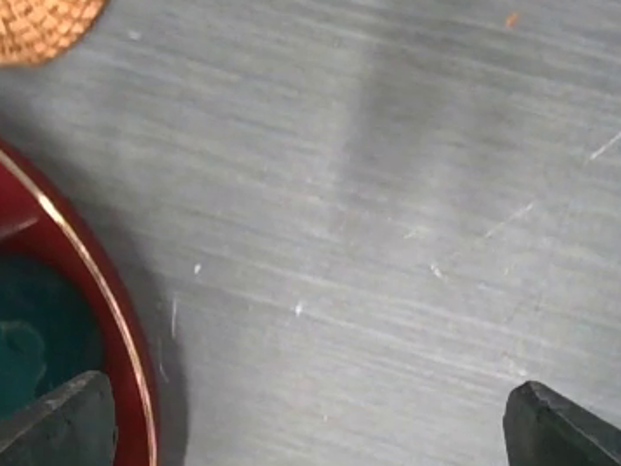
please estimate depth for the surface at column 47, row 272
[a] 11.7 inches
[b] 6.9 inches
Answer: [a]
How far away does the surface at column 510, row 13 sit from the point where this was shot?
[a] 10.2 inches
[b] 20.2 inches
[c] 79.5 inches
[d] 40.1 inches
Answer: [a]
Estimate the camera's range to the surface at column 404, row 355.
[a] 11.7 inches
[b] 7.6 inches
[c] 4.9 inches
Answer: [a]
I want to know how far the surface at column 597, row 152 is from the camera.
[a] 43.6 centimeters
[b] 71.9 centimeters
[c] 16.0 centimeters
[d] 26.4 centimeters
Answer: [d]
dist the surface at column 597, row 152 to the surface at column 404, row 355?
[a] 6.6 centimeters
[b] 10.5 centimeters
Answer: [b]
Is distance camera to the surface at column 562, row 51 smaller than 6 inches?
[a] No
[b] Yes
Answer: [a]
